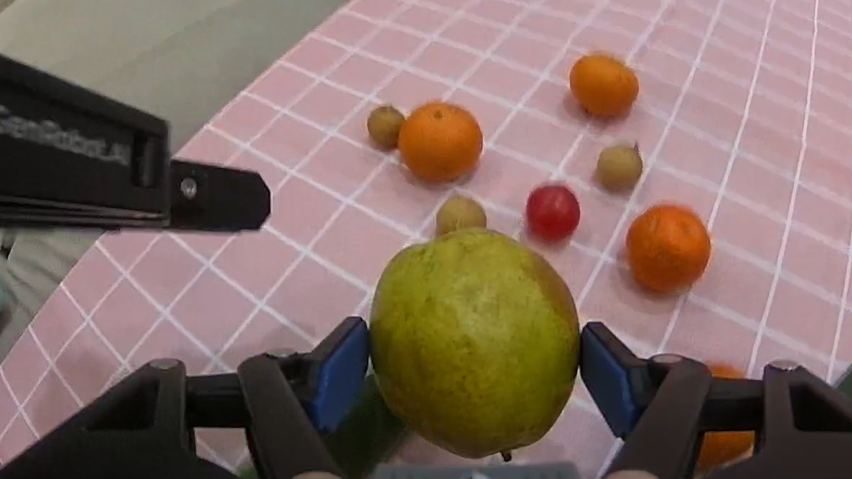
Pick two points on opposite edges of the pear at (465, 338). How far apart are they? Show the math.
Real size ≈ 5.6 cm
Endpoints: (373, 295), (573, 388)
Size in pixels = √((573 − 373)² + (388 − 295)²) = 221 px
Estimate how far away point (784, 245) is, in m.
0.277
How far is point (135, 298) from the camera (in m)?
0.267
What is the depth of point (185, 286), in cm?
27.2
